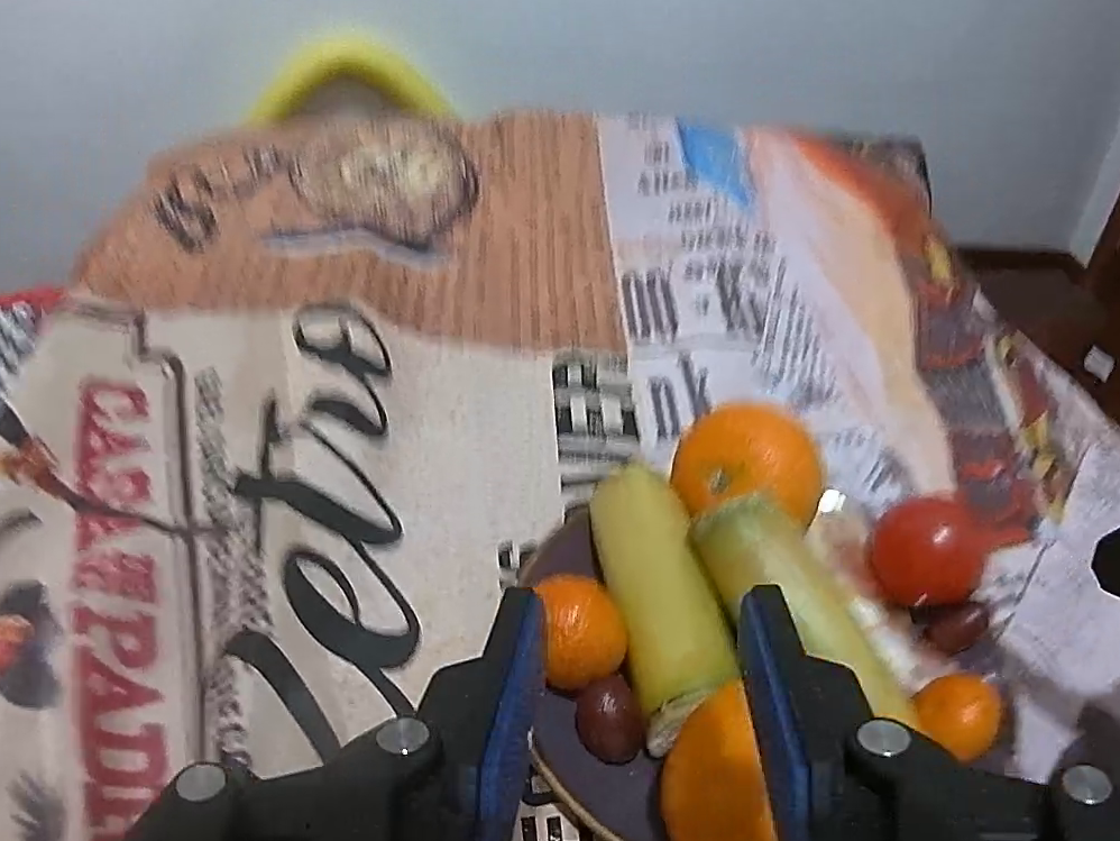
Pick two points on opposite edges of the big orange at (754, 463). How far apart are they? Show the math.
Physical size ≈ 5.9 cm
Edge pixels: (675, 456), (822, 469)
Size in pixels = √((822 − 675)² + (469 − 456)²) = 148 px
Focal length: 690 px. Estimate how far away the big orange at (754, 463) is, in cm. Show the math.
Distance = focal length × physical size ÷ size in pixels = 690 × 5.9 ÷ 148 = 27.5 cm
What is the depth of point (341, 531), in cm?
25.1
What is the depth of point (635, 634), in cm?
21.9
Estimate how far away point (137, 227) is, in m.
0.315
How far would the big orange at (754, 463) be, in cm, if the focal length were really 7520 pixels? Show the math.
Distance = focal length × physical size ÷ size in pixels = 7520 × 5.9 ÷ 148 = 299.8 cm
